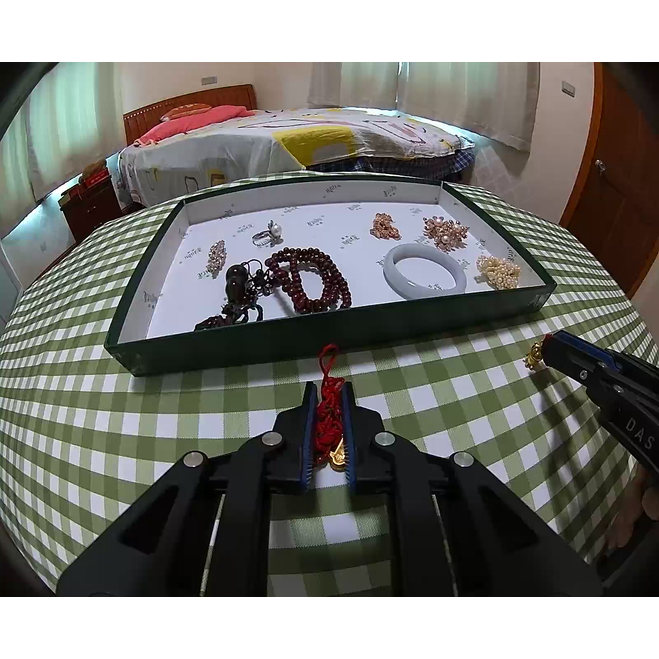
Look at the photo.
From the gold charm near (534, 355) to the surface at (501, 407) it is 50 mm.
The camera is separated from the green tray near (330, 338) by 134 mm.
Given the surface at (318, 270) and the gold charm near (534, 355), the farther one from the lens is the surface at (318, 270).
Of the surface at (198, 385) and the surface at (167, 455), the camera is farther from the surface at (198, 385).
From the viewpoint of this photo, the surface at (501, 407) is 122 mm away.
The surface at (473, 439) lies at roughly 112 mm from the camera.
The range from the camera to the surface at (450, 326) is 154 mm.
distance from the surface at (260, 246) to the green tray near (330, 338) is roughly 127 mm
